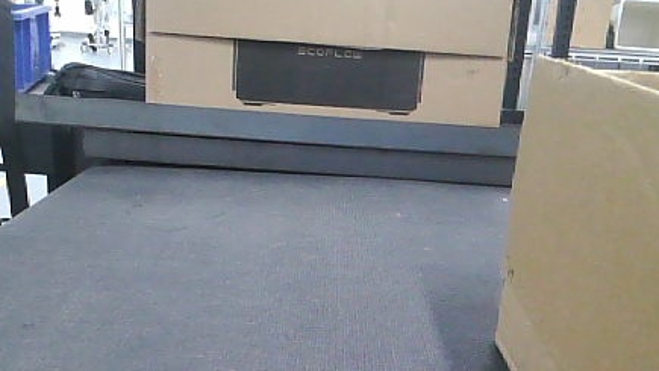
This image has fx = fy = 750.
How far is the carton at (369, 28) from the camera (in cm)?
108.6
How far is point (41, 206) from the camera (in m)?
0.861
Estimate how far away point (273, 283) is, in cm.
65.0
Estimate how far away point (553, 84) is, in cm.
43.3
